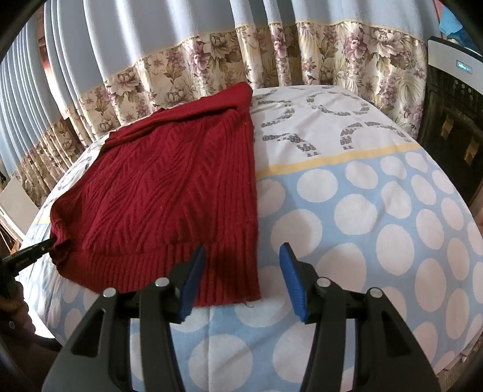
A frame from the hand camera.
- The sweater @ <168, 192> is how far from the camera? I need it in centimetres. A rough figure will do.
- About 20 cm
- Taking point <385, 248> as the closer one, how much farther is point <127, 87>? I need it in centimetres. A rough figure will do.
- About 53 cm
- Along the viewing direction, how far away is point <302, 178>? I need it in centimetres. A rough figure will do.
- About 20 cm
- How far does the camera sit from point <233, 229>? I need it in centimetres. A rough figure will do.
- About 16 cm
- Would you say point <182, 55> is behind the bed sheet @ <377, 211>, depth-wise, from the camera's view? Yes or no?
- Yes
